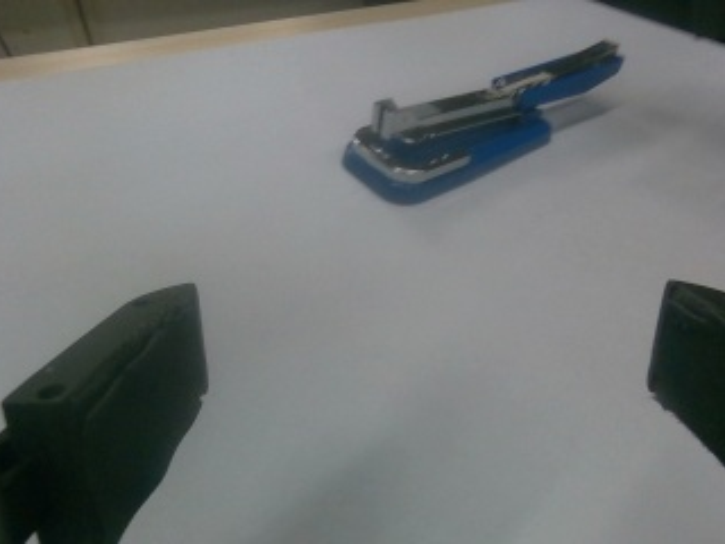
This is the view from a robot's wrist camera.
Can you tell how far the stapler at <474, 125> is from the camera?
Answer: approx. 270 mm
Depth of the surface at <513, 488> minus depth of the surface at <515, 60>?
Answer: approx. -256 mm
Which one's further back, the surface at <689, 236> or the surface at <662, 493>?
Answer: the surface at <689, 236>
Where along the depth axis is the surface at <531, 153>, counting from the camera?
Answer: approx. 298 mm
